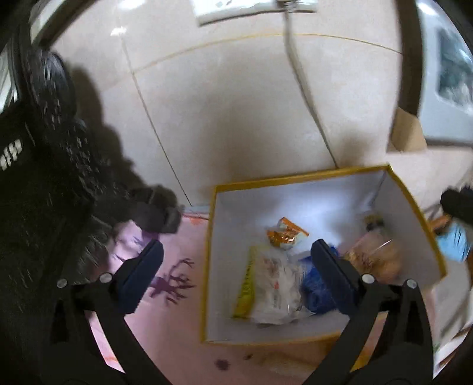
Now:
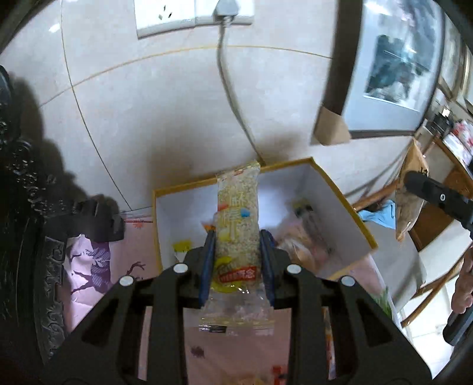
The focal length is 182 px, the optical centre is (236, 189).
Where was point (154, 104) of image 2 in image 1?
[220, 93]
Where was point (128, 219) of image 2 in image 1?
[185, 213]
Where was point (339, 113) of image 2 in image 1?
[415, 115]
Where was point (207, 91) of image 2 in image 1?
[277, 81]
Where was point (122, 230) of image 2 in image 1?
[176, 223]
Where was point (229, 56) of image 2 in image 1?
[297, 45]
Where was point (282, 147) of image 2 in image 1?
[357, 150]
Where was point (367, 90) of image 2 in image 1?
[439, 91]
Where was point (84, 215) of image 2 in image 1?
[137, 202]
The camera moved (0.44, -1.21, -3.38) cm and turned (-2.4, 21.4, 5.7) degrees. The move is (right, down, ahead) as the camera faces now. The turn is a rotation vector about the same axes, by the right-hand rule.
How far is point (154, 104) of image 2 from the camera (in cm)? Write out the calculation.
Same point in image 1: (220, 93)
Lens distortion: too large to triangulate
Estimated depth: about 24.8 cm
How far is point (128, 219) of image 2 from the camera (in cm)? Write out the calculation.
Same point in image 1: (185, 213)
Lens distortion: too large to triangulate
Estimated depth: about 38.0 cm
